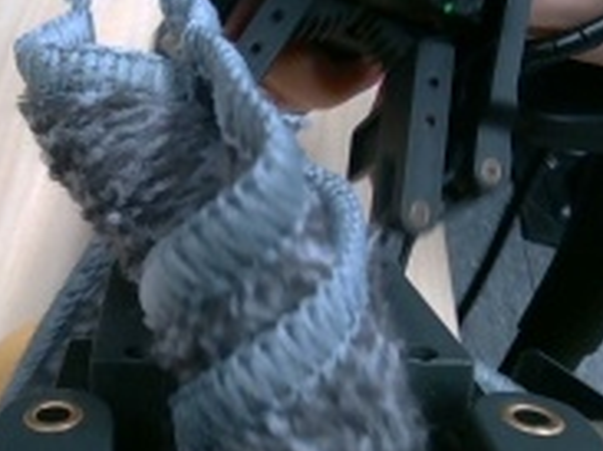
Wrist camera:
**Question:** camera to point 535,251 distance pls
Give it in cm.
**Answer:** 139.0 centimetres

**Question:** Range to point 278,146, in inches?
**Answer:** 3.0 inches

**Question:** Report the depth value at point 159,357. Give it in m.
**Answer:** 0.074 metres

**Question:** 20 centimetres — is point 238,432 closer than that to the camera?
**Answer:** yes

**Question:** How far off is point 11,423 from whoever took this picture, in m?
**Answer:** 0.067 metres

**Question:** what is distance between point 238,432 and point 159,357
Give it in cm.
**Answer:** 1.2 centimetres

